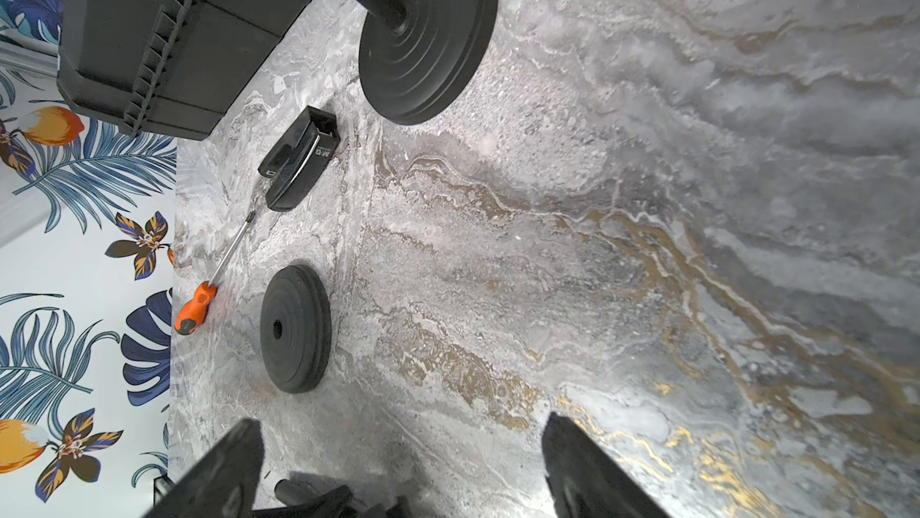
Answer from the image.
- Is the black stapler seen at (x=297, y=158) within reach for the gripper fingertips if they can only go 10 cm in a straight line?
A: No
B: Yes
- A
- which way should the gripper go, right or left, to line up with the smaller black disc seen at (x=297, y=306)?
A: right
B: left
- B
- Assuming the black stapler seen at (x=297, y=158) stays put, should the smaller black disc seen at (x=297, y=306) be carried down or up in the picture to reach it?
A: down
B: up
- B
